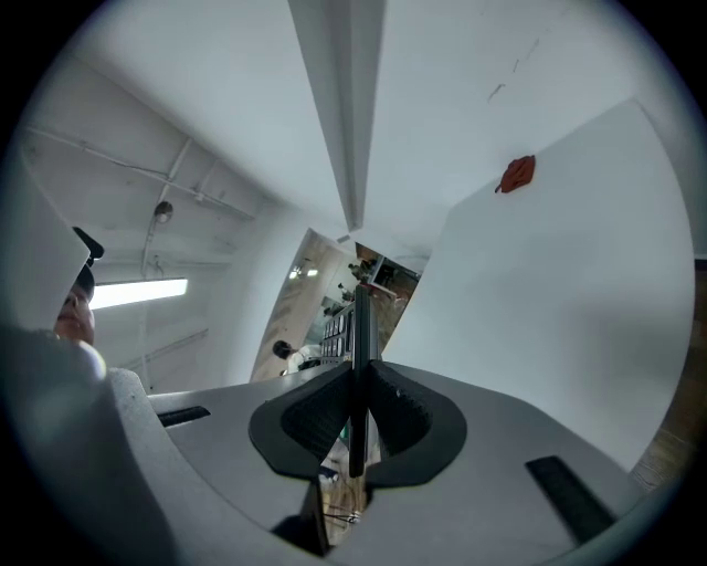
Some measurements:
Is point (227,202) farther from the camera than point (317,147), or is it the other way around? Tell me briefly. Between point (227,202) and point (317,147), the greater distance from the camera belongs to point (227,202).
Is point (463,326) farther from the camera than point (260,303), or is it the other way around? Tell me briefly. Between point (463,326) and point (260,303), the greater distance from the camera belongs to point (260,303).
Is point (241,296) farther from the camera than point (341,171), or is it the other way around? Tell me briefly. Between point (241,296) and point (341,171), the greater distance from the camera belongs to point (241,296).
So how far away from us is point (426,167) in this picture? No need to be exact. Tell me briefly. The distance between the lens and point (426,167) is 0.61m.
